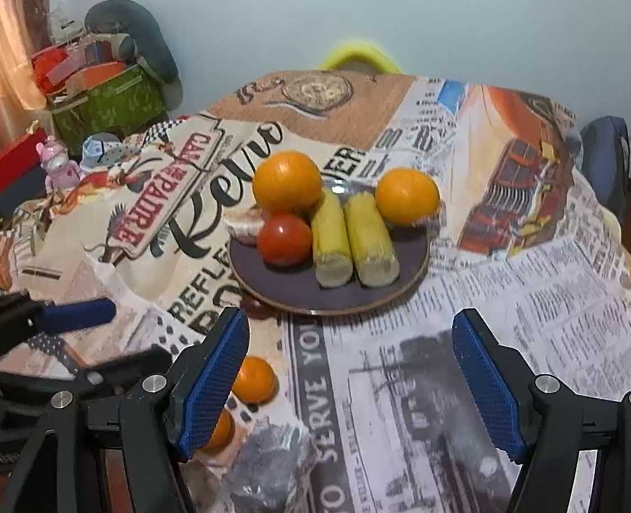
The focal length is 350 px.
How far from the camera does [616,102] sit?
928 millimetres

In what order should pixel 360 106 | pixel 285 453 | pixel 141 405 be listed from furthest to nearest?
pixel 360 106 > pixel 285 453 > pixel 141 405

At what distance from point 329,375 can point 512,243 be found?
0.224 meters

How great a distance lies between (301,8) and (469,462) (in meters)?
1.443

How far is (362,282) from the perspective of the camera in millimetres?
293

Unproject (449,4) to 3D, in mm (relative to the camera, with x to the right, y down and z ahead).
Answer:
(468, -909, 941)

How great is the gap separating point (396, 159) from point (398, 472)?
0.366 metres

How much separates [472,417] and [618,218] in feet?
4.402

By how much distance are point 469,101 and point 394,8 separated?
2.734ft

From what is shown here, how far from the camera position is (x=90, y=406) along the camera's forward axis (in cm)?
7.1

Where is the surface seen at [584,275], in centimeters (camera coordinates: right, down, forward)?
(26.2, 2.5, 26.4)

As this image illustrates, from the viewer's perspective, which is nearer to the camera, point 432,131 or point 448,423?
point 448,423

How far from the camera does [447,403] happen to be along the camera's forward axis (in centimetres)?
22.0

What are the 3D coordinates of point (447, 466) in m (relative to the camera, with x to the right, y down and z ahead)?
(0.083, 0.141, 0.186)

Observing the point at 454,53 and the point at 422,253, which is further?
the point at 454,53

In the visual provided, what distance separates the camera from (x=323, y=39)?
1177 millimetres

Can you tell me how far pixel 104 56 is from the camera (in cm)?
114.7

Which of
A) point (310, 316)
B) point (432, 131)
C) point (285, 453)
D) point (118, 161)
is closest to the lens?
point (285, 453)

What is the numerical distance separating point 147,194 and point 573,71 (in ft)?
4.844

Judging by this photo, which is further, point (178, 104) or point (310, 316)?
point (178, 104)

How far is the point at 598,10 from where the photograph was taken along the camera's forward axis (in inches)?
27.92

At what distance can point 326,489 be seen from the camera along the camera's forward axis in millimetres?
186

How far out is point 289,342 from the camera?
26.9cm
